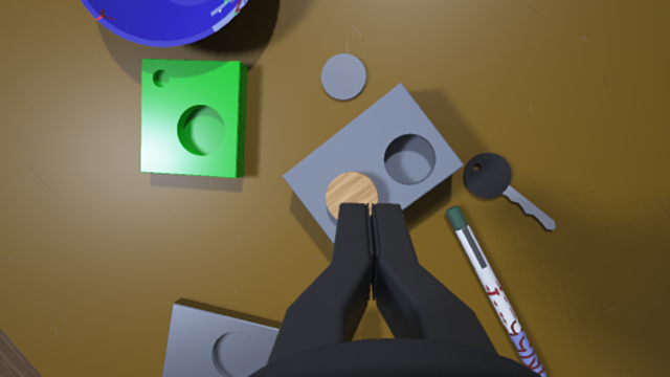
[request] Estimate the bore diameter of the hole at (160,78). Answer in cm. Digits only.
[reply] 1.0
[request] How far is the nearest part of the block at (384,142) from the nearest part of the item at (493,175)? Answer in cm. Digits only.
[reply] 0.6
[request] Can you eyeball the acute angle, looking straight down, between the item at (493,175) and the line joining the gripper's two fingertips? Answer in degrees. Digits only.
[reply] 29
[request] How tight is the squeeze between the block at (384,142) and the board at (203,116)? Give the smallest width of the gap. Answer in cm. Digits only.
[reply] 3.1
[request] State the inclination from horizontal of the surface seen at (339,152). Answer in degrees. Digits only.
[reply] 0
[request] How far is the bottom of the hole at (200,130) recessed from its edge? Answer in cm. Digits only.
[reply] 0.8
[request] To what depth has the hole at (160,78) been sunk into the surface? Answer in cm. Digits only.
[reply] 0.4
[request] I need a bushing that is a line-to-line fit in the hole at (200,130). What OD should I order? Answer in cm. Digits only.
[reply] 2.9
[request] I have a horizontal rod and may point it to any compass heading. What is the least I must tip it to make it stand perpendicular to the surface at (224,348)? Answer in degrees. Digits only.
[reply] 90
